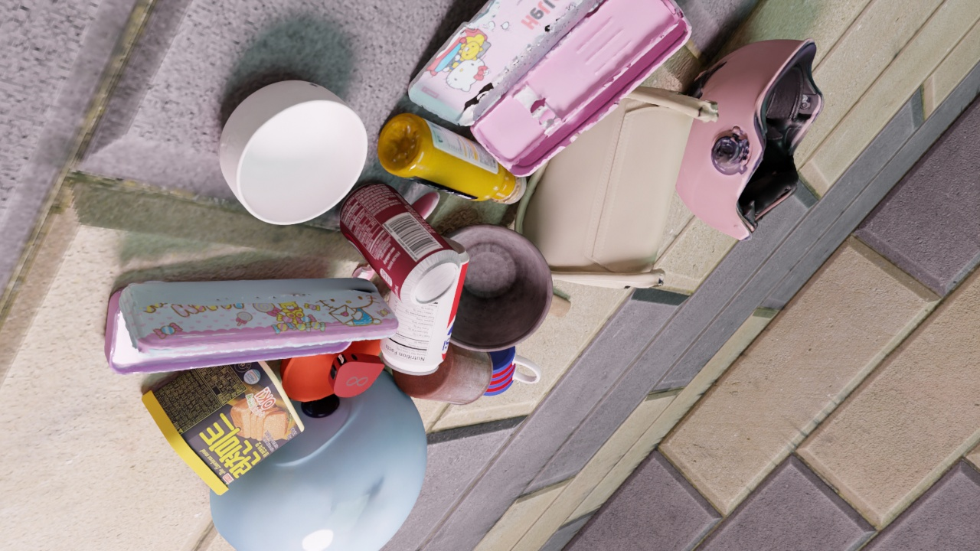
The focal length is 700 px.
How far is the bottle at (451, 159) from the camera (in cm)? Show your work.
Edge pixels: (379, 135), (525, 185)
Actual size ~ 14.5 cm
Size in pixels = sqrt((525 - 379)**2 + (185 - 135)**2) = 154 px
Depth = focal length * actual size / size in pixels = 700 * 14.5 / 154 = 65.9 cm
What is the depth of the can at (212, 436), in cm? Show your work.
Edge pixels: (178, 373), (249, 471)
Actual size ~ 11.5 cm
Size in pixels = sqrt((249 - 178)**2 + (471 - 373)**2) = 121 px
Depth = focal length * actual size / size in pixels = 700 * 11.5 / 121 = 66.5 cm
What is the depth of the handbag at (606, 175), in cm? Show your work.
Edge pixels: (644, 86), (580, 284)
Actual size ~ 23.2 cm
Size in pixels = sqrt((644 - 580)**2 + (284 - 86)**2) = 208 px
Depth = focal length * actual size / size in pixels = 700 * 23.2 / 208 = 78.1 cm
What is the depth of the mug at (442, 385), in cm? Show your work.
Edge pixels: (393, 372), (487, 387)
Actual size ~ 11.9 cm
Size in pixels = sqrt((487 - 393)**2 + (387 - 372)**2) = 95 px
Depth = focal length * actual size / size in pixels = 700 * 11.9 / 95 = 87.7 cm
